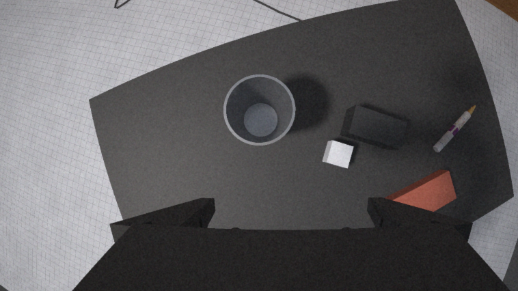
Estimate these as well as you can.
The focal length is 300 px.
[request] L/R offset to the block located at (428, 192) from the tips? (in cm) Leave out the unit. Positive means right.
[reply] 21.5
[request] how much to nudge the hand left or right for the marker
(in cm) Leave out the unit. Positive means right.
[reply] 27.6
[request] Check: the cup lies to the left of the end effector? True or false?
[reply] True
[request] sideways offset the surface at (295, 185) vs gripper
(in cm) Leave out the unit. Positive means right.
[reply] 0.8
[request] What translation, sideways and vertical only, points the jaws at the surface at (432, 58)? (in cm) Leave out the unit. Use signs: + is right and up.
[reply] 24.6, 10.0
